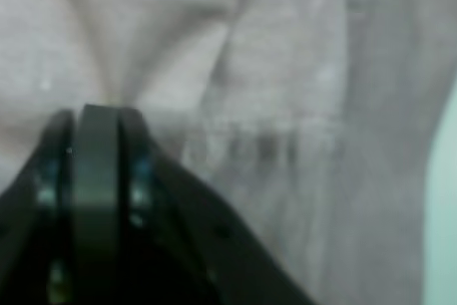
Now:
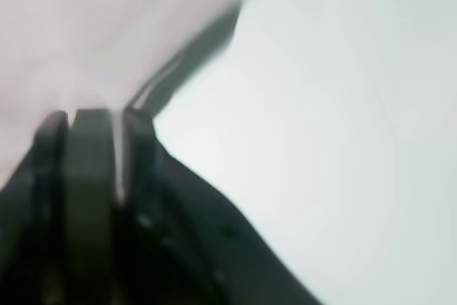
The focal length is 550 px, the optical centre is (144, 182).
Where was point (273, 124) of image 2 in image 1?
out of view
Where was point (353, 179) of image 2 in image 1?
out of view
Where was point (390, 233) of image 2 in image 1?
out of view
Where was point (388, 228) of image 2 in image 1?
out of view
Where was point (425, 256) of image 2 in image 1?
out of view
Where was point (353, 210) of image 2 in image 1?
out of view
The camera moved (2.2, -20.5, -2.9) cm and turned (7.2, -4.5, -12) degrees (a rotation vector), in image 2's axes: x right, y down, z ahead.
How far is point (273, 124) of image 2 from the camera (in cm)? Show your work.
Match in image 1: out of view, so can't triangulate
Estimated depth: about 19.2 cm
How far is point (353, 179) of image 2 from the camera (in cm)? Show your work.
Match in image 1: out of view, so can't triangulate
Estimated depth: about 18.9 cm
